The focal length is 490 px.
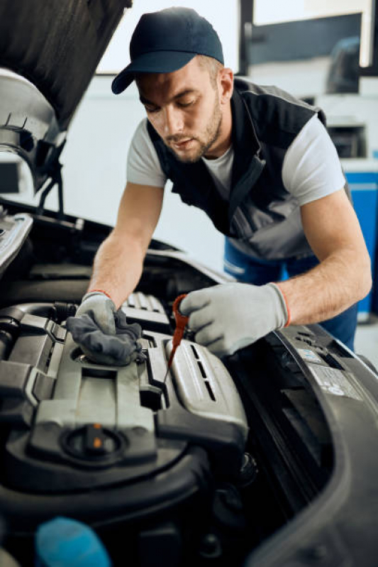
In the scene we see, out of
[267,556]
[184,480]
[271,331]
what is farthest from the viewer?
[271,331]

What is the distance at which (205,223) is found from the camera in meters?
4.09

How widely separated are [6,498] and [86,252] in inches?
43.2

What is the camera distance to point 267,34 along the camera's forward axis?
3.30 meters

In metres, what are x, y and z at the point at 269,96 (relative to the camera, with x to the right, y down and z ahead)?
(0.20, -0.47, 1.24)

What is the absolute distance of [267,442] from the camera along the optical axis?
0.81m

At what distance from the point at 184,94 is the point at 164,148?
0.26 metres

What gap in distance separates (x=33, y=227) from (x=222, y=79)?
2.43 feet

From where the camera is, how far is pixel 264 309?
0.89 metres

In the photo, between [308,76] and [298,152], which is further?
[308,76]

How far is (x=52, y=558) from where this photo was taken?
447 mm

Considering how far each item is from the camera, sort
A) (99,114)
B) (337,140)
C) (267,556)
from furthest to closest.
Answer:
(99,114) → (337,140) → (267,556)

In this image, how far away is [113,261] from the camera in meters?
1.26

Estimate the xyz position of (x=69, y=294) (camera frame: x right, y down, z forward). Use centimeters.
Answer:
(-30, 3, 124)

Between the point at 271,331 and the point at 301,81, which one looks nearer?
the point at 271,331

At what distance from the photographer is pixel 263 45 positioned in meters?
3.33

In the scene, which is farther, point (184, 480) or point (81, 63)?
point (81, 63)

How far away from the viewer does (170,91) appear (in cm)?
105

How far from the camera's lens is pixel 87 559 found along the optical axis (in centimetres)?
45

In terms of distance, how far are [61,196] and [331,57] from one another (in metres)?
2.70

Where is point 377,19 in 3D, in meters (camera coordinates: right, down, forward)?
(1.38, -1.93, 3.60)

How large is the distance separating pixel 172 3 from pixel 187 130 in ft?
10.2

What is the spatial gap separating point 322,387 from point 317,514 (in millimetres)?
278
